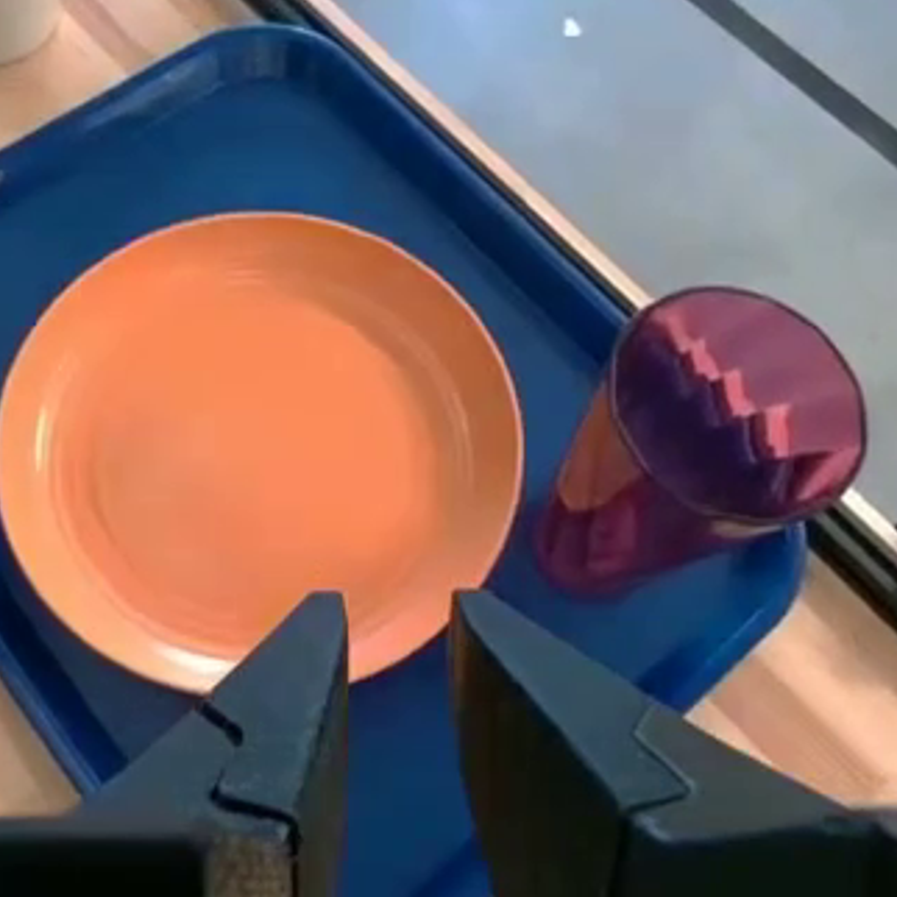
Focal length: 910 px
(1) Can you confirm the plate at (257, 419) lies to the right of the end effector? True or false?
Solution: False.
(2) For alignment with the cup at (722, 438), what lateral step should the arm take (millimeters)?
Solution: right: 124
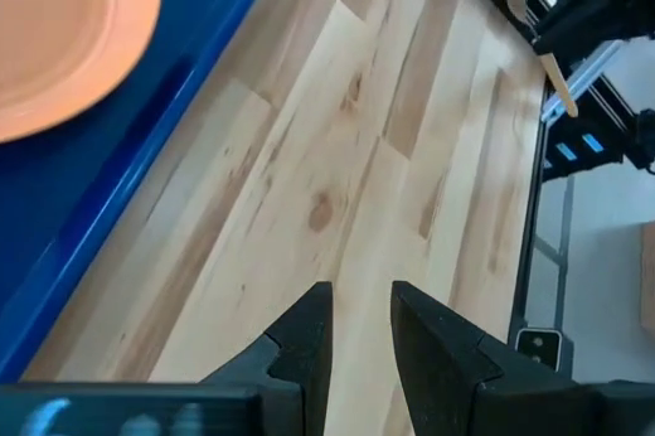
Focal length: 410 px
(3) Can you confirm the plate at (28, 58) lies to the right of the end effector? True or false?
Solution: False.
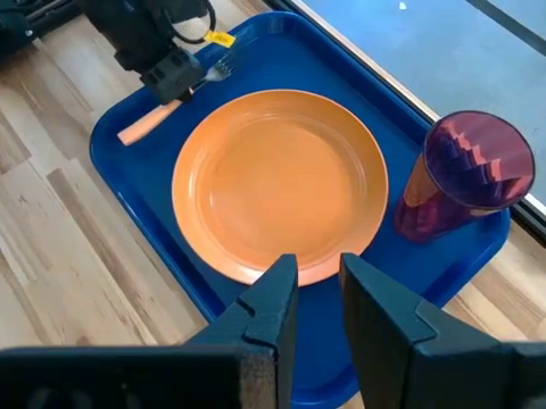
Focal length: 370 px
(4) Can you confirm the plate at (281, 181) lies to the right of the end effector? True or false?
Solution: False.
